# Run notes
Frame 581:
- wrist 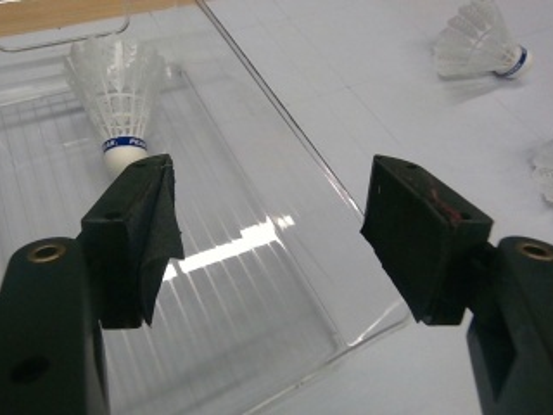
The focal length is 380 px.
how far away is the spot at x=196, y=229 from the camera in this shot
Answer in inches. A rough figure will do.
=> 9
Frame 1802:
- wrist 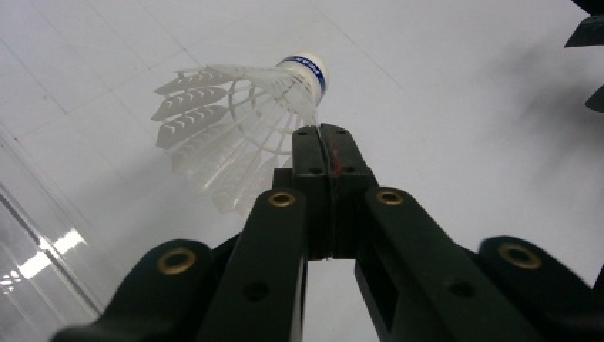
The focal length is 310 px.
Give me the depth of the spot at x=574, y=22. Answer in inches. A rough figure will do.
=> 14
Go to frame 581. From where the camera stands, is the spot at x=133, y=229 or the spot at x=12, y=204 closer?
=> spot at x=133, y=229
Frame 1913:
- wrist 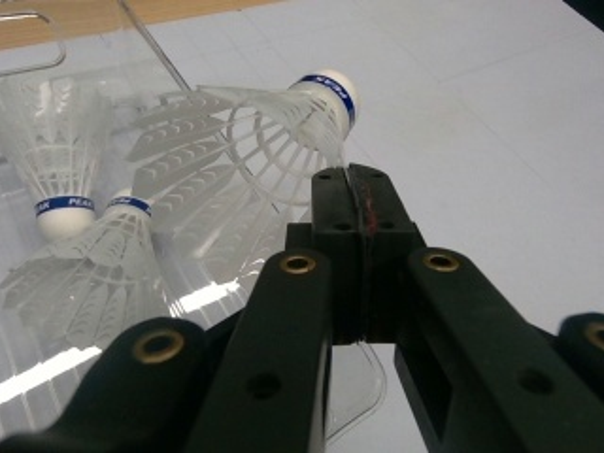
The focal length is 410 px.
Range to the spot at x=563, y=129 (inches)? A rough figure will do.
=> 14
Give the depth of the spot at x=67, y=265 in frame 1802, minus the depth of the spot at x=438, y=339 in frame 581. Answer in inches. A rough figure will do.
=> -2
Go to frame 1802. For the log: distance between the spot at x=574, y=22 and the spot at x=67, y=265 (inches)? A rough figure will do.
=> 21
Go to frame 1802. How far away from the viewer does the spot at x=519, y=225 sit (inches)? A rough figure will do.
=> 10
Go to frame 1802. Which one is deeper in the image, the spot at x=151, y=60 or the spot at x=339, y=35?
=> spot at x=339, y=35
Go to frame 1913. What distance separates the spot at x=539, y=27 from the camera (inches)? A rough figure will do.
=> 18
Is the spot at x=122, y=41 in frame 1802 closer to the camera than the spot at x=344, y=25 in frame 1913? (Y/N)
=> Y
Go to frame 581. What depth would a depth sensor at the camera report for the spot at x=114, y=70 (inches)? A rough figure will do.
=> 8
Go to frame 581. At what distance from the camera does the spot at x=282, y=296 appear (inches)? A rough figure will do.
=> 8
